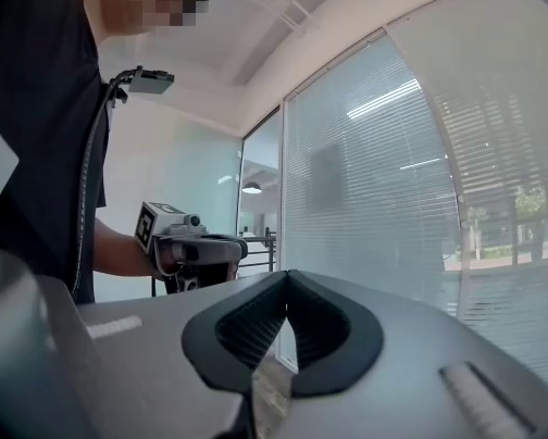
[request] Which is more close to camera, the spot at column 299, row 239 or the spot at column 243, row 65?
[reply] The spot at column 299, row 239.
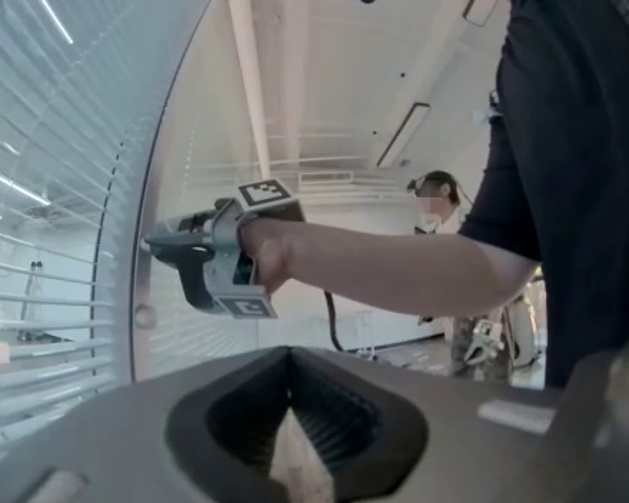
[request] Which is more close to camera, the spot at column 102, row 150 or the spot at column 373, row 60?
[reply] The spot at column 102, row 150.
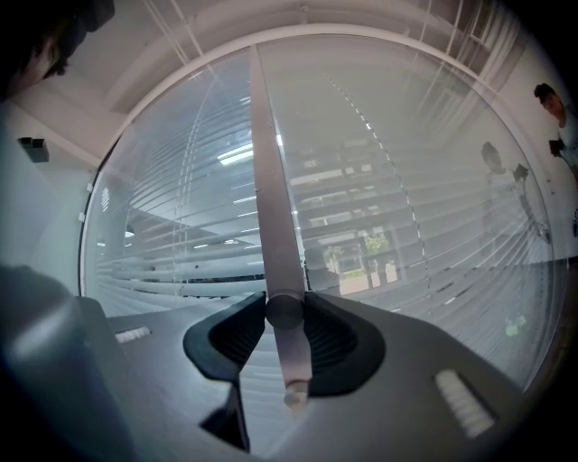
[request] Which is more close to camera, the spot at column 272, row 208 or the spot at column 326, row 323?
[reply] The spot at column 326, row 323.
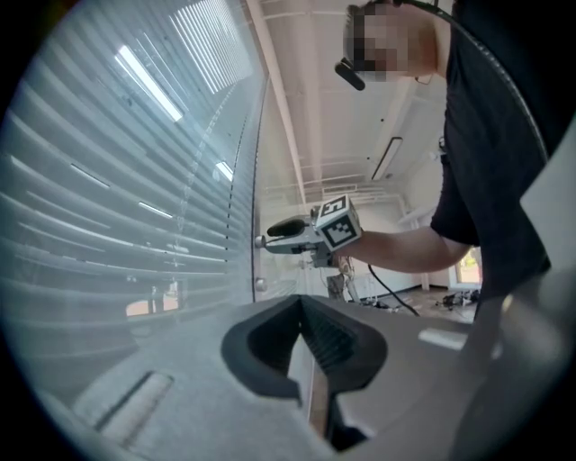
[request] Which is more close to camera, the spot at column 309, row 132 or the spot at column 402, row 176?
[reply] The spot at column 309, row 132.
